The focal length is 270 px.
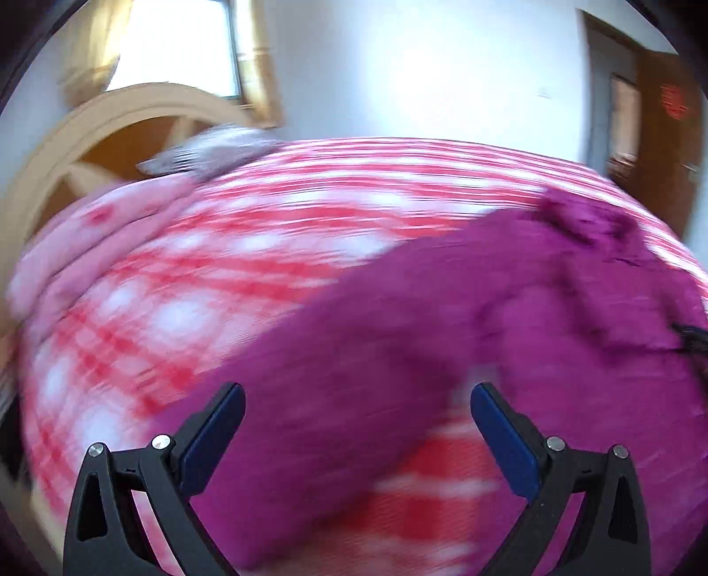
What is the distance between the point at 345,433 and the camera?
5.89 inches

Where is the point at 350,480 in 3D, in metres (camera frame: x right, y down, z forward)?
(-0.003, 0.098, 0.132)

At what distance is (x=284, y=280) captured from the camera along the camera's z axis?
286 millimetres

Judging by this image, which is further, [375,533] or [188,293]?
[188,293]

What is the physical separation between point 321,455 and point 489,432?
9.7 cm

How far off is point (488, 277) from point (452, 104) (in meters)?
2.048

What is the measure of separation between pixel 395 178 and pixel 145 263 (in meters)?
0.524

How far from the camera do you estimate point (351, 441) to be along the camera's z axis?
146 mm

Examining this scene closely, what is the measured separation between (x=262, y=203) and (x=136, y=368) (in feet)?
1.326

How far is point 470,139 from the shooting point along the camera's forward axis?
65.93 inches

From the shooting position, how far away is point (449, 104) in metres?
1.540

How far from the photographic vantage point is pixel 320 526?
0.113 metres

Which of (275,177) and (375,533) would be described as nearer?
(375,533)

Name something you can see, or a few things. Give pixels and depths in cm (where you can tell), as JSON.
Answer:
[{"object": "jacket", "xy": [398, 332], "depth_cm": 19.7}, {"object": "pink folded blanket", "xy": [89, 248]}]

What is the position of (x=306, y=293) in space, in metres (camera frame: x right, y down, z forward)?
(-0.049, -0.011, 0.266)

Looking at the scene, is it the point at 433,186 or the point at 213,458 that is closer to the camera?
the point at 213,458

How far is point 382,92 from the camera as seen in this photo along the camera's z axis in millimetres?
1592

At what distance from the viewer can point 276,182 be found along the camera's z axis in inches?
24.16
